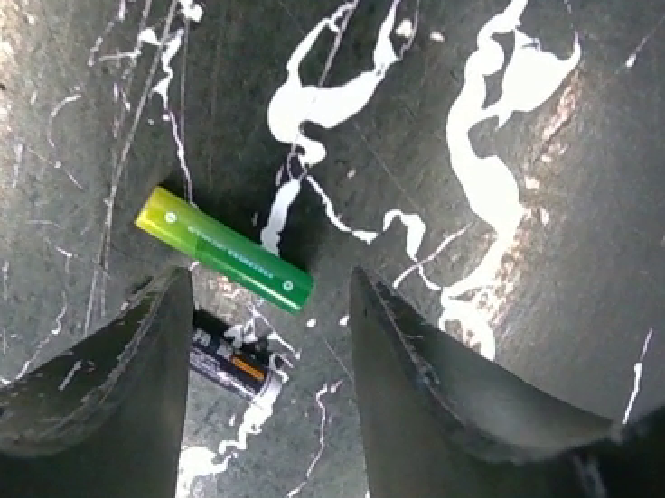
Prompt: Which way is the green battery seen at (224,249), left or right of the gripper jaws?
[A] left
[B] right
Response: A

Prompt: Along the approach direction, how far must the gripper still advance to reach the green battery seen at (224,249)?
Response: 0.012 metres

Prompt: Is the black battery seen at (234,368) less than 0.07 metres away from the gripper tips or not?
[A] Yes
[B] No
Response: A

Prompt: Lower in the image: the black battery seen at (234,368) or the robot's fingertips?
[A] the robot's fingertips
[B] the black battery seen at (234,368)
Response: B

